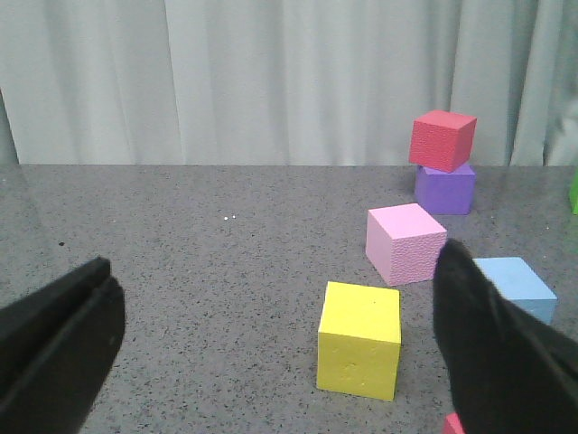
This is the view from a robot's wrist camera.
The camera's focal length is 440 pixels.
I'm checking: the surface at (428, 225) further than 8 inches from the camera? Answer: yes
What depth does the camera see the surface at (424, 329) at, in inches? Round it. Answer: 16 inches
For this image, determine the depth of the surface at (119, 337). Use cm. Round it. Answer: 9 centimetres
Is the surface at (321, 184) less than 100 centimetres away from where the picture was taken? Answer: yes
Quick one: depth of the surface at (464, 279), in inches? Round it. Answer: 3 inches
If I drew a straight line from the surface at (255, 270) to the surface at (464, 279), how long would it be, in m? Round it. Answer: 0.42 metres
